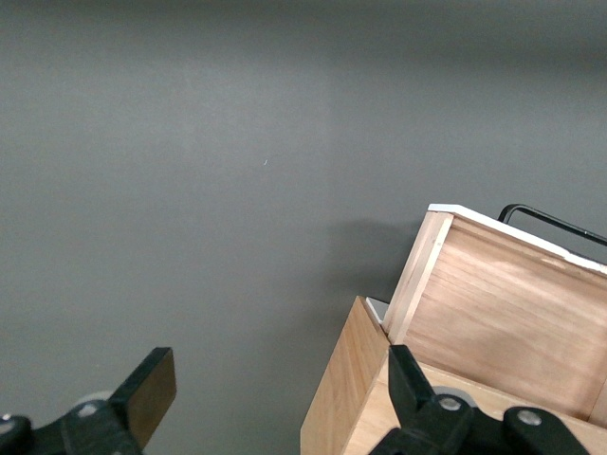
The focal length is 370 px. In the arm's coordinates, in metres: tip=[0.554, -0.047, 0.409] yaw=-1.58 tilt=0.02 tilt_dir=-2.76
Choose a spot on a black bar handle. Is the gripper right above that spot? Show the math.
Black bar handle: at (505, 217)
Where the gripper would land: (298, 242)
Error right in the picture ≈ 0.252 m
Error up in the picture ≈ 0.045 m
Picture right, in the arm's axes = (cos(yaw), sin(yaw)) = (cos(-1.58), sin(-1.58)) = (-0.009, -1.000)
Picture up, in the arm's axes = (-sin(yaw), cos(yaw)) = (1.000, -0.009)
Move = error right * picture right + error up * picture up = 0.252 * (-0.009, -1.000) + 0.045 * (1.000, -0.009) = (0.043, -0.252) m
New position = tip + move = (0.554, -0.047) + (0.043, -0.252) = (0.597, -0.299) m
Distance to move = sqrt(0.043^2 + (-0.252)^2) = 0.256 m
Lined up (within 0.02 m)? 0.256 >= 0.02, so no
